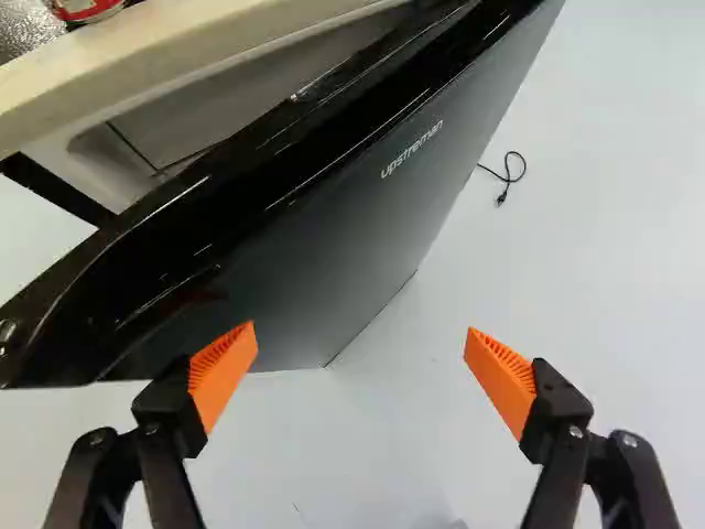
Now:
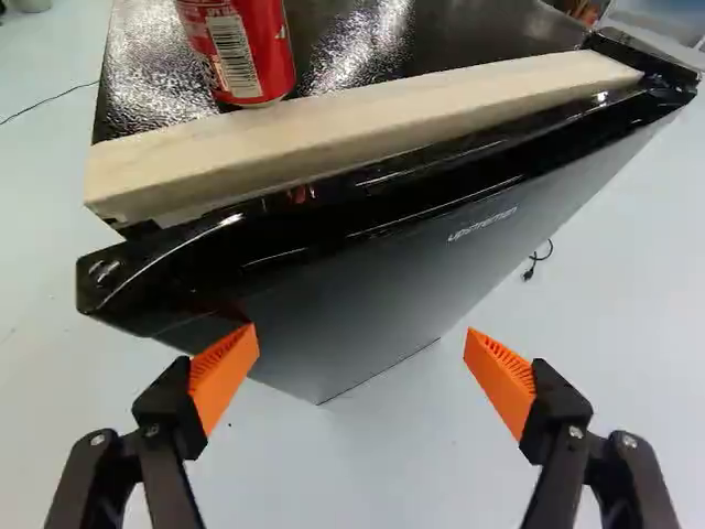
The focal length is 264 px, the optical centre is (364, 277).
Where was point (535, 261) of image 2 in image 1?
[509, 183]
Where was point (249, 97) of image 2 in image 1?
[82, 10]
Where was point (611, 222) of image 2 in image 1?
[587, 132]
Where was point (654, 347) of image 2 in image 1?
[625, 254]
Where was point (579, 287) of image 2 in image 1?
[553, 204]
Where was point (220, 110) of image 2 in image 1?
[67, 28]
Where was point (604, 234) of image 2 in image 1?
[579, 146]
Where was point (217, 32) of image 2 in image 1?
out of view
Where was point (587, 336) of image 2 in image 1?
[559, 251]
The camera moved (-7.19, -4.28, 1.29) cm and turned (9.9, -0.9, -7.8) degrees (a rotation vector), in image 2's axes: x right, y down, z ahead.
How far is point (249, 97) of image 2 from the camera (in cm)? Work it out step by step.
In image 1: (82, 10)
Lens distortion: too large to triangulate
Estimated depth ≈ 16.1 cm
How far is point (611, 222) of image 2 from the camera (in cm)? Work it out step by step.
In image 1: (587, 132)
Lens distortion: small
Without the rotation = (587, 132) rotated by (-9.9, 0.9, 7.8) degrees = (593, 214)
Shift in x = 593 - 611 = -18 px
Pixels from centre = 593 - 364 = 229 px
Depth = (focal length · move right - pixels from centre · move ahead) / shift = (264 · (-7.19) - 229 · 1.29) / (-18) = (-1898.16 - 295.41) / (-18) = -2193.57 / (-18) = 121.9 cm
